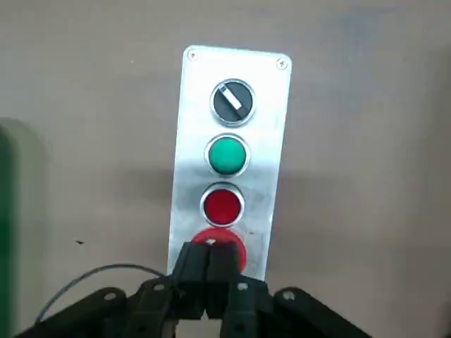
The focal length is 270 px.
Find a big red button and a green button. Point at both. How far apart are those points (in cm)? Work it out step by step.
Big red button: at (223, 235), depth: about 17.5 cm
Green button: at (228, 154), depth: about 17.3 cm
Gap in the image plane: about 5.2 cm
Depth gap = 17.5 - 17.3 = 0.2 cm
Total distance = sqrt(gap in the image plane^2 + depth gap^2) = sqrt(5.2^2 + 0.2^2) = 5.2 cm
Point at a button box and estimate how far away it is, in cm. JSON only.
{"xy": [271, 141], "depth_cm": 18.1}
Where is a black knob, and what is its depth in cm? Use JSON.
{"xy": [232, 102], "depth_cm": 16.0}
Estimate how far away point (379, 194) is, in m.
0.251
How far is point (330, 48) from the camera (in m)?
0.235
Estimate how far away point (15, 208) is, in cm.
26.3
